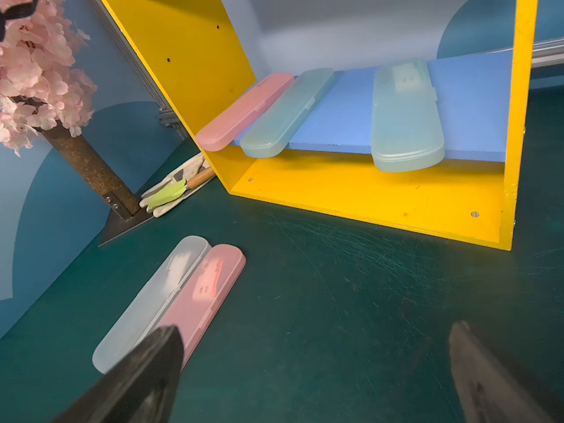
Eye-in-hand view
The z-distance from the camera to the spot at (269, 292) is forty-five centimetres.
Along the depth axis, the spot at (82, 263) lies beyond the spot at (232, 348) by twenty-nine centimetres.
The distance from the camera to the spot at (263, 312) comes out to forty-four centimetres.
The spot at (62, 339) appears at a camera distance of fifty-seven centimetres.
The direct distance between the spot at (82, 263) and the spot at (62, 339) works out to eighteen centimetres.
